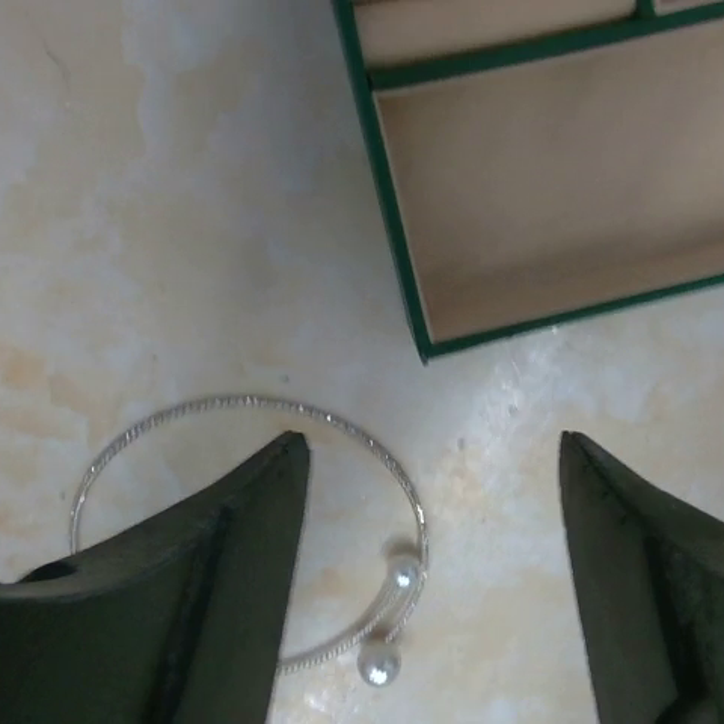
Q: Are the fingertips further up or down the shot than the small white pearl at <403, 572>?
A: up
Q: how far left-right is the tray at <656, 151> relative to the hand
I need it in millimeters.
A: right by 63 mm
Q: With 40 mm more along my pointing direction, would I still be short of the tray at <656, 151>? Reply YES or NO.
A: YES
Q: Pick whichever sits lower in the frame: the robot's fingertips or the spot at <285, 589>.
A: the spot at <285, 589>
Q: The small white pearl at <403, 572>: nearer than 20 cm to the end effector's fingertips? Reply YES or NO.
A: YES
